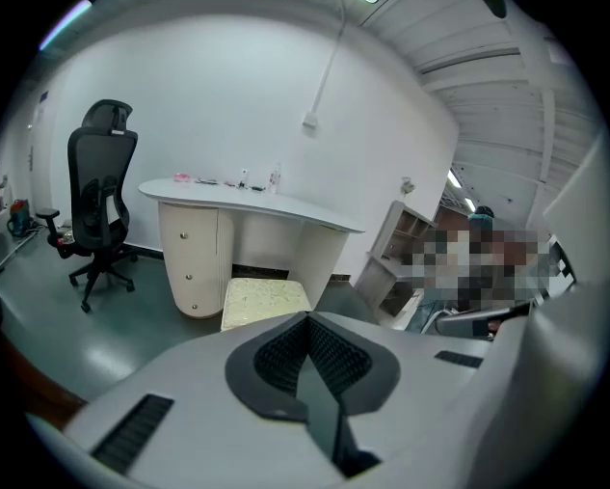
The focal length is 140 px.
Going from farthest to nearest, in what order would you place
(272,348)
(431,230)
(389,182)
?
(431,230) > (389,182) > (272,348)

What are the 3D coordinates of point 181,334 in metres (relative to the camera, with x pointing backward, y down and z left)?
(-0.574, 0.492, 0.668)

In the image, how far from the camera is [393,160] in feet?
3.497

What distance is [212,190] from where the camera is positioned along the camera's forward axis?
1.851 ft

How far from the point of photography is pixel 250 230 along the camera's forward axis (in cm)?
104.2

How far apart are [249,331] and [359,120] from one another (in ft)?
4.402

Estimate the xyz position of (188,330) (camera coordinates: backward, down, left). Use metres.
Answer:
(-0.609, 0.480, 0.644)

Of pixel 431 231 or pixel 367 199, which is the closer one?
pixel 367 199

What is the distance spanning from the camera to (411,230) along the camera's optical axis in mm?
1335

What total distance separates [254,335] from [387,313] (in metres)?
2.067

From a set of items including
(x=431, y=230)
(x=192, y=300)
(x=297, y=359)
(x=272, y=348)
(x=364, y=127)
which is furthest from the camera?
(x=431, y=230)

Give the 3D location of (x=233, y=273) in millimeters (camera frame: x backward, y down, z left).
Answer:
(-1124, 242, 591)

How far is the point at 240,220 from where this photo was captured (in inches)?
38.95

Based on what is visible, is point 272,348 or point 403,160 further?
point 403,160

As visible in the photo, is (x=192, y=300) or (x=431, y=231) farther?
(x=431, y=231)

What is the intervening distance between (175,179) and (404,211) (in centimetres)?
171.5

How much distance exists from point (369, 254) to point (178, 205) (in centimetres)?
154.0

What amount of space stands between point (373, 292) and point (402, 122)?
5.402 ft

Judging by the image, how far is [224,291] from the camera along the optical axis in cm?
73.9

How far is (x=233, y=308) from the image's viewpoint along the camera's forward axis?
451 mm

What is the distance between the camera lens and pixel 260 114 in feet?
2.300

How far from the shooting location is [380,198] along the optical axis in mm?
1198

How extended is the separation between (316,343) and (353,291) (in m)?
1.490
